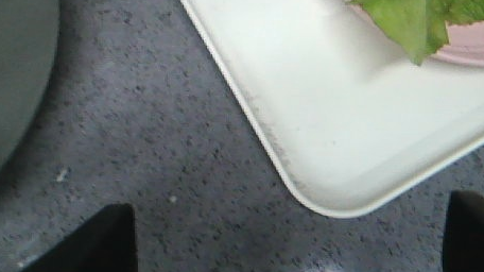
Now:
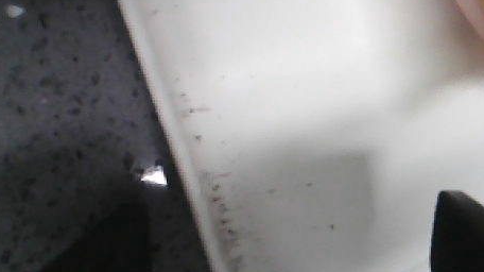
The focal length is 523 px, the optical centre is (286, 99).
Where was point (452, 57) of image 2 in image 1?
[383, 53]
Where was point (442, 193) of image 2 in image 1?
on the gripper
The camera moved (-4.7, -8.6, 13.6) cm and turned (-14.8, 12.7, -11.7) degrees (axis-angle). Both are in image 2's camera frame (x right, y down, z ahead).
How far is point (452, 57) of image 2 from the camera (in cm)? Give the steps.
Match in image 1: (383, 53)
Lens distortion: small
With the camera's turn undone = (383, 53) rotated by (14.8, -12.7, 11.7) degrees = (290, -77)
Disparity in x = 290 - 452 = -162 px
Pixels from centre = 290 - 286 = 4 px
Depth = (focal length * move right - pixels from centre * move ahead) / disparity = (523 * (-4.7) - 4 * 13.6) / (-162) = (-2458.1 - 54.4) / (-162) = -2512.5 / (-162) = 15.5 cm
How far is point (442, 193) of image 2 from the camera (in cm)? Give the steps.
Match in image 1: it moves with the camera, so can't triangulate
Depth ≈ 11.7 cm
